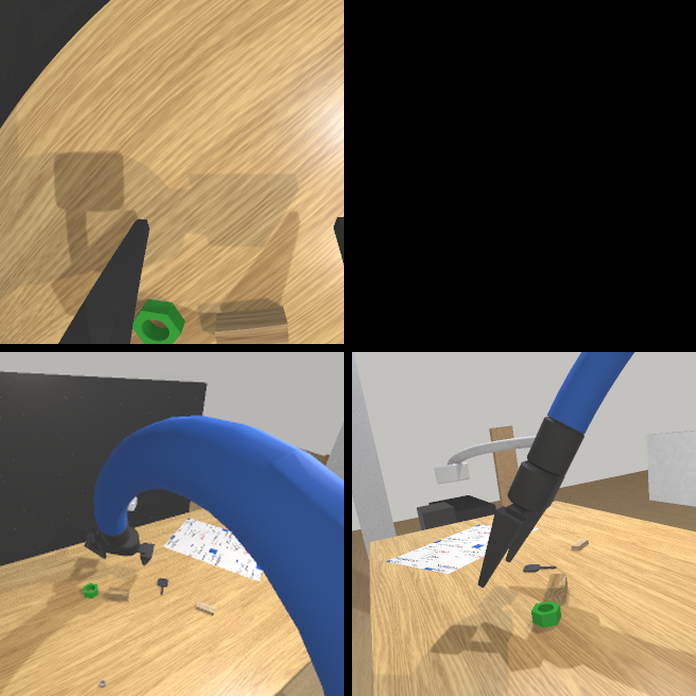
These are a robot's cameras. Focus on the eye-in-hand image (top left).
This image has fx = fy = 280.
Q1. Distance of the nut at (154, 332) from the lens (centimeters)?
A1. Maybe 18.7 centimeters.

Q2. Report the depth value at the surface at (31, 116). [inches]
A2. The camera is 8.0 inches from the surface at (31, 116).

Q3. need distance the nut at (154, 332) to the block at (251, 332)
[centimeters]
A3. About 7.4 centimeters apart.

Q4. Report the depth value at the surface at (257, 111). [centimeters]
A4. Roughly 16.4 centimeters from the viewpoint.

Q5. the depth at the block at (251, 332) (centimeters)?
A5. The camera is 15.4 centimeters from the block at (251, 332).

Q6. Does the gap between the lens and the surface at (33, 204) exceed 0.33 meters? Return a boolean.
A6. False

